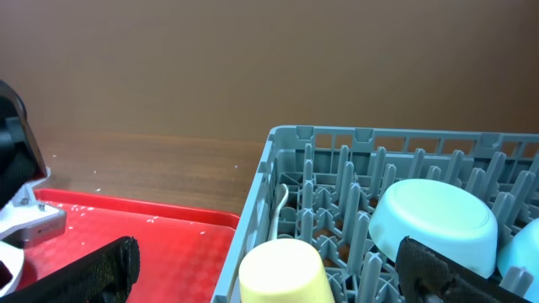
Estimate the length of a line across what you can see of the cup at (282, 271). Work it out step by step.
Actual span ≈ 5.5 cm
Edge pixels: (239, 271), (324, 271)
Span in the image = 324 − 239 = 85 px
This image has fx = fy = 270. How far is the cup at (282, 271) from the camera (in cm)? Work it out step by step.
Distance = focal length × actual span / span in the image = 270 × 5.5 / 85 = 17.5 cm
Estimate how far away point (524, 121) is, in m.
0.520
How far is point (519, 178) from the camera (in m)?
0.333
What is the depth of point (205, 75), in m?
0.612
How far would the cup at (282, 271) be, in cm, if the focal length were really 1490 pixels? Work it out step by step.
Distance = focal length × actual span / span in the image = 1490 × 5.5 / 85 = 96.4 cm
